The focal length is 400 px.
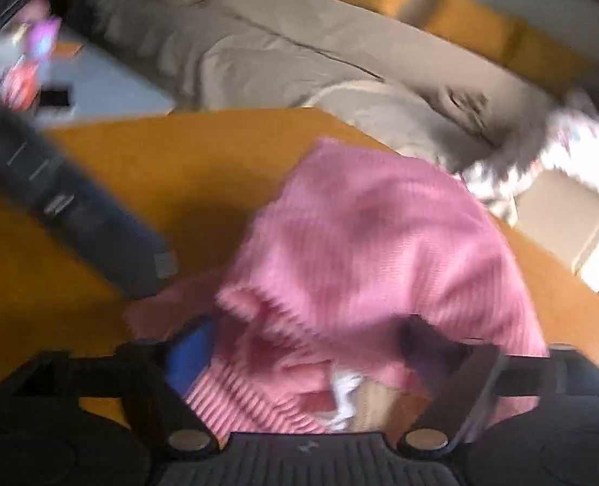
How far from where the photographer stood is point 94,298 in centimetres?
19.2

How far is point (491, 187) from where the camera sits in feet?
2.742

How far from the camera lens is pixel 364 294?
128 mm

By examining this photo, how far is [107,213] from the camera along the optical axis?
0.157 meters

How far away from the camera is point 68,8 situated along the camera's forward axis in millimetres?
1767

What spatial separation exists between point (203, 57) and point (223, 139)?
3.674 ft

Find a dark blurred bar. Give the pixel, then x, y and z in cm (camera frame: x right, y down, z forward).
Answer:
[32,163], at (-11.1, -3.2, 13.8)

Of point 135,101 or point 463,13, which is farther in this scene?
point 463,13

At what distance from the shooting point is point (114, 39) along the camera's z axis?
5.600 feet

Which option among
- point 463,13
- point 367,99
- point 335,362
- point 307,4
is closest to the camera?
point 335,362

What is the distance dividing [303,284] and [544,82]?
1.606 metres

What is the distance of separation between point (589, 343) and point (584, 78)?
4.447 ft

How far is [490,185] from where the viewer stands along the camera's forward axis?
83.5 cm

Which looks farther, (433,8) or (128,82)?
(433,8)

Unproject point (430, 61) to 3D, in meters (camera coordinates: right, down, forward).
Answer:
(0.527, -0.727, 1.447)

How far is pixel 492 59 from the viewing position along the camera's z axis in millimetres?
1385

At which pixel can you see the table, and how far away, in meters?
[44, 271], 0.191 meters

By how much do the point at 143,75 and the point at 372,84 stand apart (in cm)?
103.2

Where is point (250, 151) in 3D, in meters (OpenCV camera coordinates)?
(-0.050, -0.092, 0.401)
